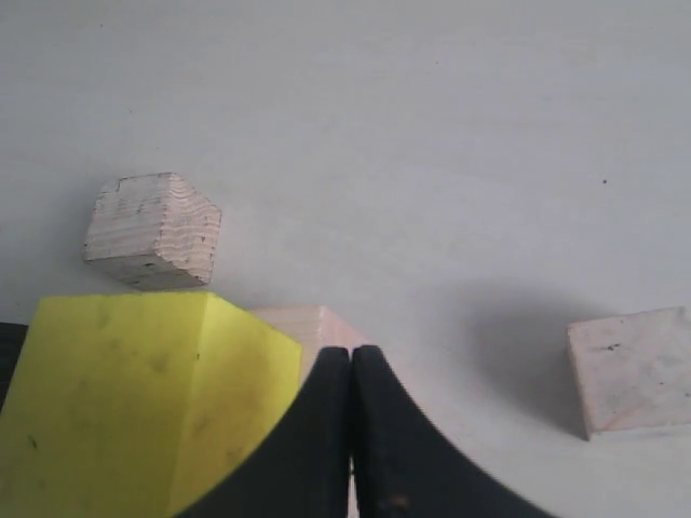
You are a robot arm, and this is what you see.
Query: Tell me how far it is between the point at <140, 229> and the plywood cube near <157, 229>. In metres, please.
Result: 0.010 m
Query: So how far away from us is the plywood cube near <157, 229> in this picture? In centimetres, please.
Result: 28.1 cm
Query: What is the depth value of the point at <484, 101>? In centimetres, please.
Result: 29.8 cm
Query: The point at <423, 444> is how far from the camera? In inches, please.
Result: 3.1 in
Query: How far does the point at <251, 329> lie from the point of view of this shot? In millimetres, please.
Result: 158 mm
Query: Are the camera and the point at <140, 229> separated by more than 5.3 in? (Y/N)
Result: Y
